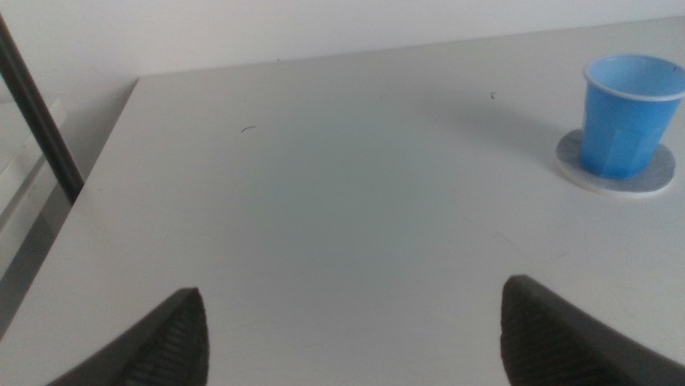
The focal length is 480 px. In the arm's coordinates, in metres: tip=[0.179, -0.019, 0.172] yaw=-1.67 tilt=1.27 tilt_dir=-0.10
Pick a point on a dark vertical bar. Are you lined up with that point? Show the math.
Dark vertical bar: pixel (23, 87)
Spot straight below the gripper: below the image
Offset right in the image ~ -0.261 m
Offset up in the image ~ 0.291 m
Image right, in the arm's axes = (cos(yaw), sin(yaw)) = (cos(-1.67), sin(-1.67)) = (-0.099, -0.995)
Image up, in the arm's axes = (-sin(yaw), cos(yaw)) = (0.995, -0.099)
Move = offset right * image right + offset up * image up = -0.261 * (-0.099, -0.995) + 0.291 * (0.995, -0.099) = (0.315, 0.231) m
Goal = tip + move = (0.179, -0.019) + (0.315, 0.231) = (0.494, 0.212) m
Distance to move = sqrt(0.315**2 + 0.231**2) = 0.391 m
Lined up (within 0.02 m)? 0.391 >= 0.02, so no
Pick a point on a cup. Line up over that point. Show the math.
Cup: pixel (636, 82)
Spot straight below the gripper: below the image
Offset right in the image ~ 0.222 m
Offset up in the image ~ 0.269 m
Image right, in the arm's axes = (cos(yaw), sin(yaw)) = (cos(-1.67), sin(-1.67)) = (-0.099, -0.995)
Image up, in the arm's axes = (-sin(yaw), cos(yaw)) = (0.995, -0.099)
Move = offset right * image right + offset up * image up = 0.222 * (-0.099, -0.995) + 0.269 * (0.995, -0.099) = (0.246, -0.248) m
Goal = tip + move = (0.179, -0.019) + (0.246, -0.248) = (0.425, -0.267) m
Distance to move = sqrt(0.246**2 + (-0.248)**2) = 0.349 m
Lined up already (within 0.02 m)? 0.349 >= 0.02, so no
